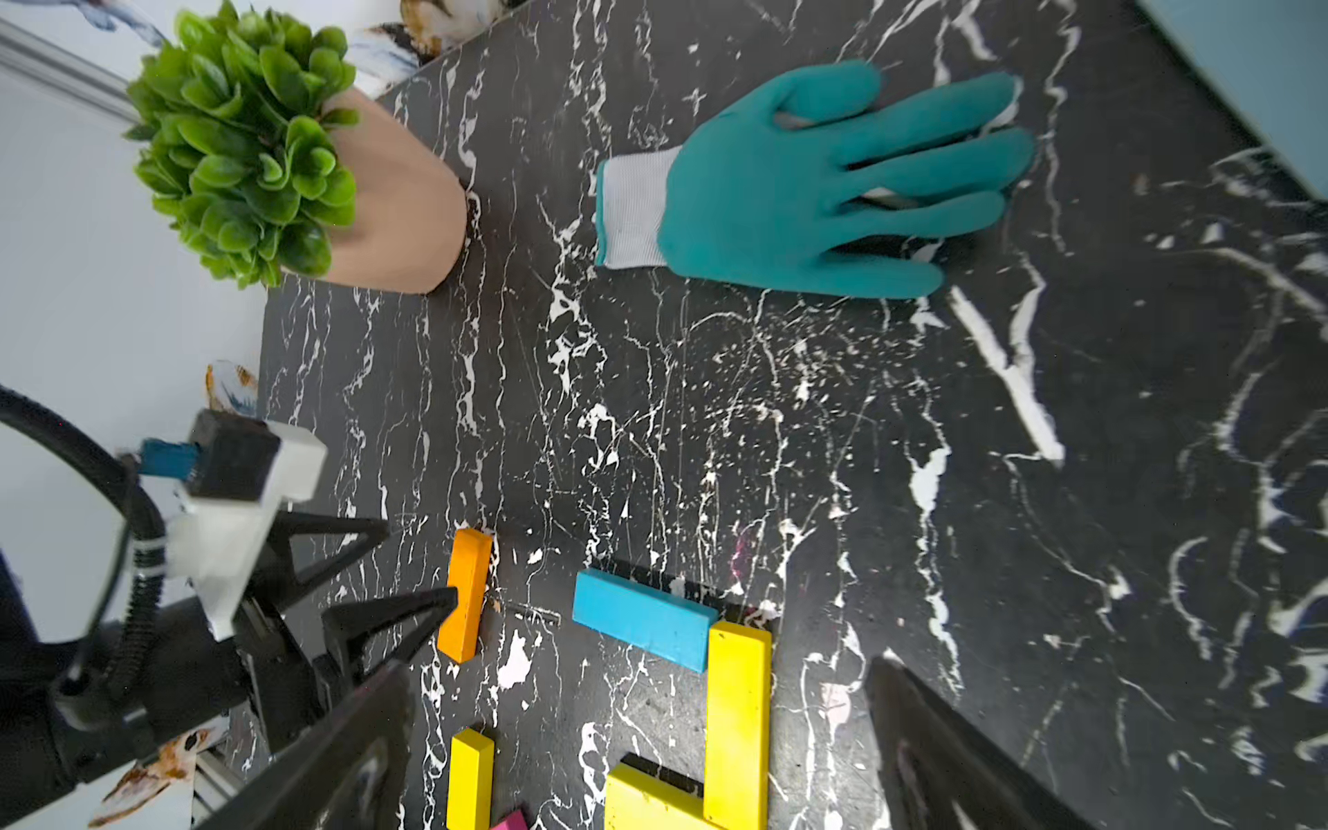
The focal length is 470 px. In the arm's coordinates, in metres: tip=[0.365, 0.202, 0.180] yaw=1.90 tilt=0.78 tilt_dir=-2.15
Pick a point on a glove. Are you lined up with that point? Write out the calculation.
Glove: at (791, 194)
Going straight down, the gripper lands at: (816, 565)
Offset right in the picture ≈ -0.001 m
Offset up in the picture ≈ 0.174 m
Picture right, in the arm's axes = (cos(yaw), sin(yaw)) = (cos(1.90), sin(1.90)) = (-0.323, 0.946)
Picture up, in the arm's axes = (-sin(yaw), cos(yaw)) = (-0.946, -0.323)
Move = offset right × picture right + offset up × picture up = -0.001 × (-0.323, 0.946) + 0.174 × (-0.946, -0.323) = (-0.164, -0.057) m
Goal = tip + move = (0.365, 0.202) + (-0.164, -0.057) = (0.201, 0.145) m
Distance to move = √((-0.164)² + (-0.057)²) = 0.174 m
Lined up (within 0.02 m)? 0.174 ≥ 0.02, so no
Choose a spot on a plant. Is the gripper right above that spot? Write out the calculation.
Plant: at (243, 142)
Going straight down, the gripper lands at: (816, 565)
Offset right in the picture ≈ -0.256 m
Offset up in the picture ≈ 0.207 m
Picture right, in the arm's axes = (cos(yaw), sin(yaw)) = (cos(1.90), sin(1.90)) = (-0.323, 0.946)
Picture up, in the arm's axes = (-sin(yaw), cos(yaw)) = (-0.946, -0.323)
Move = offset right × picture right + offset up × picture up = -0.256 × (-0.323, 0.946) + 0.207 × (-0.946, -0.323) = (-0.113, -0.309) m
Goal = tip + move = (0.365, 0.202) + (-0.113, -0.309) = (0.252, -0.107) m
Distance to move = √((-0.113)² + (-0.309)²) = 0.329 m
Lined up (within 0.02 m)? 0.329 ≥ 0.02, so no
